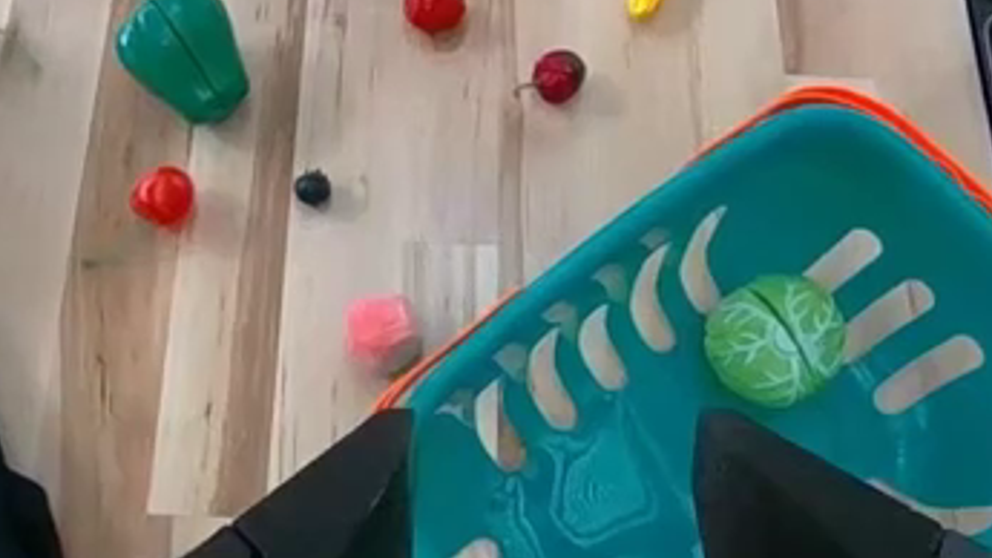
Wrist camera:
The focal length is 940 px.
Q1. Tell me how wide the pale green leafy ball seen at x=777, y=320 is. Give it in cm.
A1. 5.2 cm.

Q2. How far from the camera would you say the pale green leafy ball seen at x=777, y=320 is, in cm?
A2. 35.6 cm.

